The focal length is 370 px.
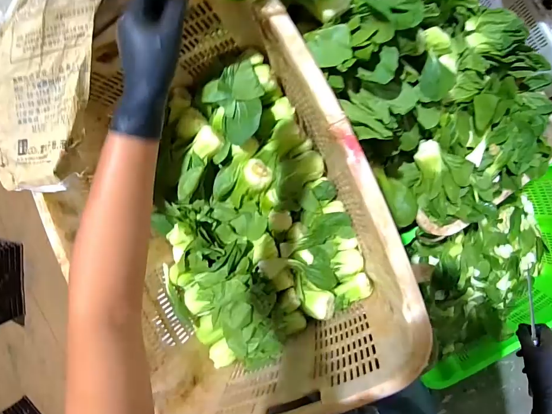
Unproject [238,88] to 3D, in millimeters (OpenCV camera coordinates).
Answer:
(-73, -238, 702)

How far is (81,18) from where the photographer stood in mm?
439

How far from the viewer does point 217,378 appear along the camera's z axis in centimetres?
69.2

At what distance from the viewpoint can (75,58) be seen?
46.2 centimetres

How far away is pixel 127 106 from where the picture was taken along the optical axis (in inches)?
11.94

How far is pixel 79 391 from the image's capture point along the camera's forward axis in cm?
21.5

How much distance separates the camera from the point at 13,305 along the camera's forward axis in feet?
4.833

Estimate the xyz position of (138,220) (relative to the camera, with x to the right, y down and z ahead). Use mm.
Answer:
(-122, 10, 307)

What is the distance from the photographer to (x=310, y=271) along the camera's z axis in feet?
2.445

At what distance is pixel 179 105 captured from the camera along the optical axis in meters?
0.745

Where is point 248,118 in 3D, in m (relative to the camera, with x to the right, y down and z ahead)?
(-0.053, -0.174, 0.695)

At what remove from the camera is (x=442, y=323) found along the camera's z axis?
1002mm
